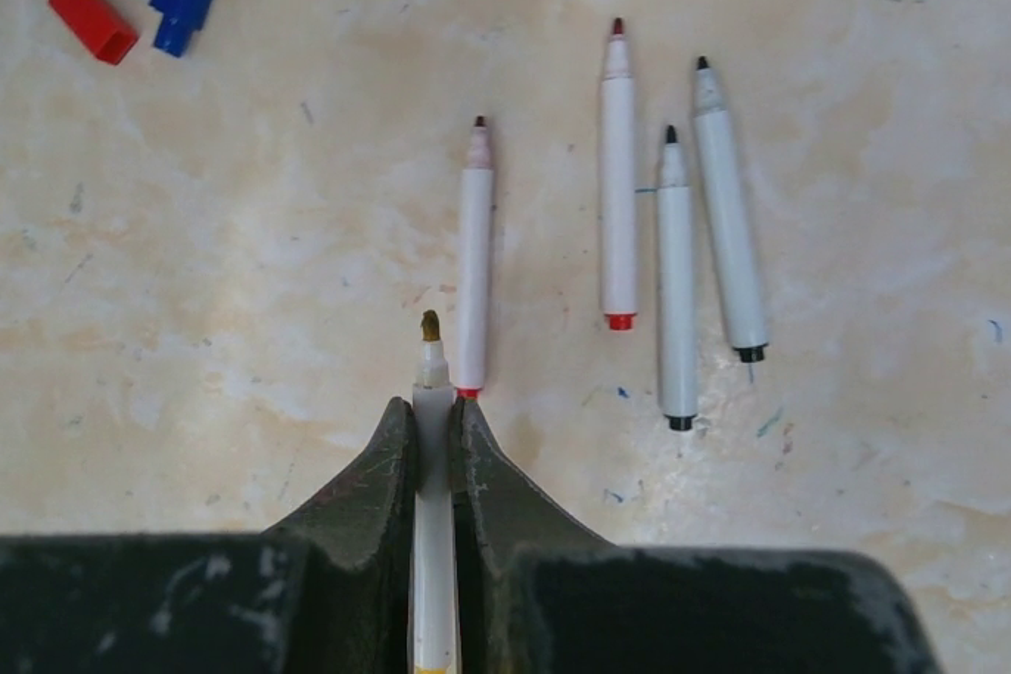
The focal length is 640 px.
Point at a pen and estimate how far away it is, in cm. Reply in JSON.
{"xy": [715, 131], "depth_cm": 17.6}
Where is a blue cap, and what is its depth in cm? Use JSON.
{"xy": [177, 9], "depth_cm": 19.2}
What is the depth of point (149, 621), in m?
0.031
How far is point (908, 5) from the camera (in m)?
0.168
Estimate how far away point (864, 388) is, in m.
0.185
